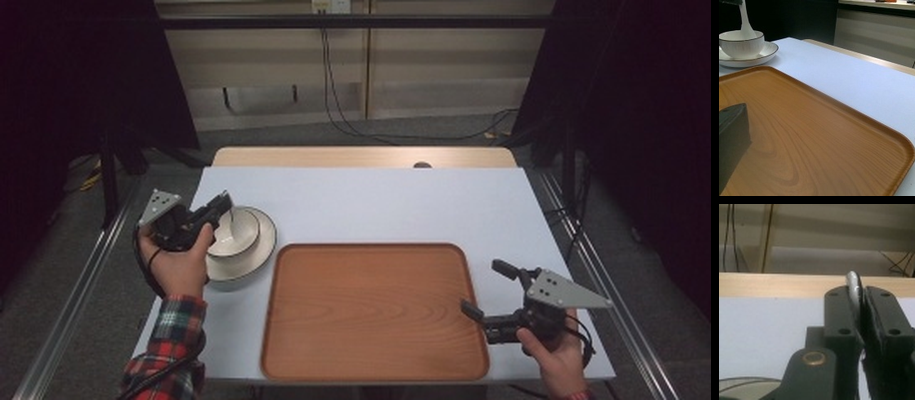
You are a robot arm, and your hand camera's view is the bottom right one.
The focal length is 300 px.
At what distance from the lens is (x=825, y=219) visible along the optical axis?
59.91 inches

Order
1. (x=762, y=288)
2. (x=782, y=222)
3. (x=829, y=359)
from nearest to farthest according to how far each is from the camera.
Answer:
1. (x=829, y=359)
2. (x=762, y=288)
3. (x=782, y=222)

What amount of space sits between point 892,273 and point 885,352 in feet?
6.572

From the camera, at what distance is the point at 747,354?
286 mm

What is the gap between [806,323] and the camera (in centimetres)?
34.5

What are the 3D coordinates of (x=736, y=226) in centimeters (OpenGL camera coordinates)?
(-36.7, 34.3, -135.1)

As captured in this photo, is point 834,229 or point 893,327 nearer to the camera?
point 893,327

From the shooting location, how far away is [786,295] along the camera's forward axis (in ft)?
1.394

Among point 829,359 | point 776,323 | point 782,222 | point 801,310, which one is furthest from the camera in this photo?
point 782,222

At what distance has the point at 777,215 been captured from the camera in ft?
4.663

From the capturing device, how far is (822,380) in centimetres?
6.5

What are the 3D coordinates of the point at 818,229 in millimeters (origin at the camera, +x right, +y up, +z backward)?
(8, 380, -1540)

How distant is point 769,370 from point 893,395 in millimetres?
208

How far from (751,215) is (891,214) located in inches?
30.87

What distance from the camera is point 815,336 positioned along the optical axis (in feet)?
0.284

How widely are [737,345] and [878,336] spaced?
233mm

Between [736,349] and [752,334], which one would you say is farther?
[752,334]

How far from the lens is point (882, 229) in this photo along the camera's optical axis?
1.686m

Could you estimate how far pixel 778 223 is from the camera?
1447 mm

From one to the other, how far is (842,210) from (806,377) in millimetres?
1549

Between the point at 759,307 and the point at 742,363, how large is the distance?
92 mm

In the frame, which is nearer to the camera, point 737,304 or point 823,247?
point 737,304

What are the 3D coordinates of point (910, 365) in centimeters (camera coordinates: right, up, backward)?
(2.3, -1.5, -7.1)
